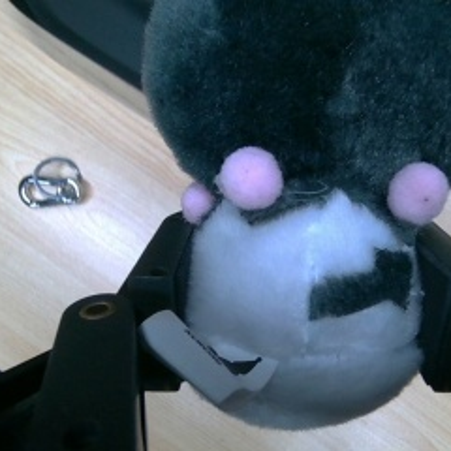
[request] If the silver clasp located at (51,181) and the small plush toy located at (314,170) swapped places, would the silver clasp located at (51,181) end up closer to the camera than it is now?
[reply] yes
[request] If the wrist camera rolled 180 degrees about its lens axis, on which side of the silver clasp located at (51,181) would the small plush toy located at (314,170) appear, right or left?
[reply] left
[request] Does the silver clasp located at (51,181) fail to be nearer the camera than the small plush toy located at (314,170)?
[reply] yes
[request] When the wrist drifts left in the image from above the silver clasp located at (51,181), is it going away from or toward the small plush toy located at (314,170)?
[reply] away from
